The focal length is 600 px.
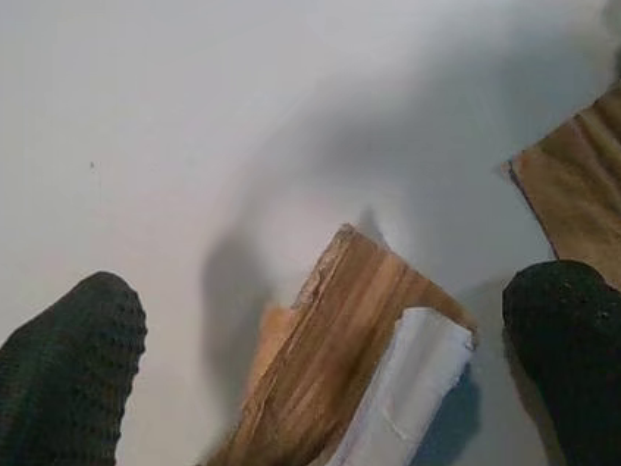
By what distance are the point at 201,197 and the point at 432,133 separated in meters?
0.059

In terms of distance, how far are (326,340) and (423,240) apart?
31 millimetres

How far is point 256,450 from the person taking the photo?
94mm

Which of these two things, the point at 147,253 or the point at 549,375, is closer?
the point at 549,375

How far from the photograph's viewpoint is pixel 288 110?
14.1cm

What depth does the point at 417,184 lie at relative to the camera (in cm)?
12.1

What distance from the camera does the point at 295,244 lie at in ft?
0.429

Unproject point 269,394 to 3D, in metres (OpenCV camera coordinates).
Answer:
(-0.007, 0.026, 0.096)

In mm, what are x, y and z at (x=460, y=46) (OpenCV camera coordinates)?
(30, -38, 123)

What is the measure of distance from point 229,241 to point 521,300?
0.232 ft

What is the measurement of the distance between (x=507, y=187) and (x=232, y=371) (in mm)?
68

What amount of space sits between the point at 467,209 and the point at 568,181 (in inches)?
0.72

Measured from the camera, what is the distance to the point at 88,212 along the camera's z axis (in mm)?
170

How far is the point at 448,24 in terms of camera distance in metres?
0.125

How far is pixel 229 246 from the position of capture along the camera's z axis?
0.140 m

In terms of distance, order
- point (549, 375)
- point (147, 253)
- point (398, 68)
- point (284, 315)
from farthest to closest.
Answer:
point (147, 253)
point (398, 68)
point (284, 315)
point (549, 375)

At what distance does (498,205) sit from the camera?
0.113 meters

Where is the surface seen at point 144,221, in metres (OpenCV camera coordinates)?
(-0.044, -0.003, 0.158)

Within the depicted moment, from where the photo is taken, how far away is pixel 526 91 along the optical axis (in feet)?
0.377

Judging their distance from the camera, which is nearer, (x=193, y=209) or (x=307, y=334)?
(x=307, y=334)

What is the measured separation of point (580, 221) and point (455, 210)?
2.2 cm

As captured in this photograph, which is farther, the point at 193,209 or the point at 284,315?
the point at 193,209

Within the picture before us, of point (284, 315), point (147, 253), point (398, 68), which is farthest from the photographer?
point (147, 253)
